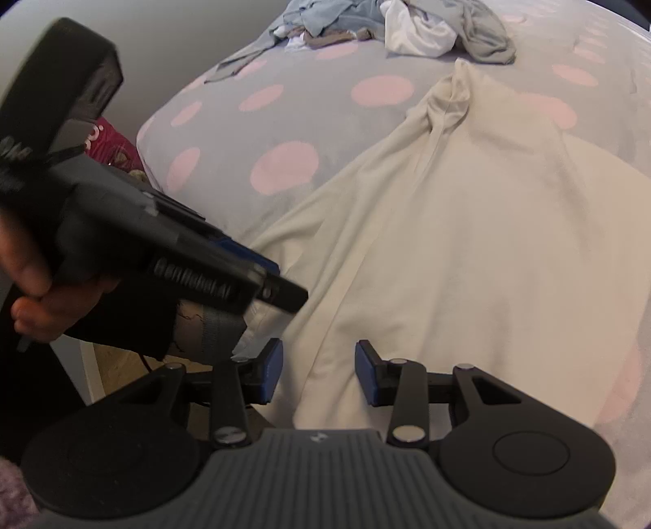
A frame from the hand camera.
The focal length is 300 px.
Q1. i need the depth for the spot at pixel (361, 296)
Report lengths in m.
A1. The spot at pixel (361, 296) sits about 0.179 m away.

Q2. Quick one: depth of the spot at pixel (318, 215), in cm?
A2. Around 22.1 cm.

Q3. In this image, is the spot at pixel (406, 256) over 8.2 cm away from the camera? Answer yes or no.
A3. yes

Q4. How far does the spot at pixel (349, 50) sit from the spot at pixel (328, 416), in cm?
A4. About 48.1 cm.

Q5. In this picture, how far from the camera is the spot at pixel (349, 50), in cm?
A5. I'd estimate 37.7 cm.

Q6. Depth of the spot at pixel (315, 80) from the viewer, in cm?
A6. It's about 35.1 cm away.

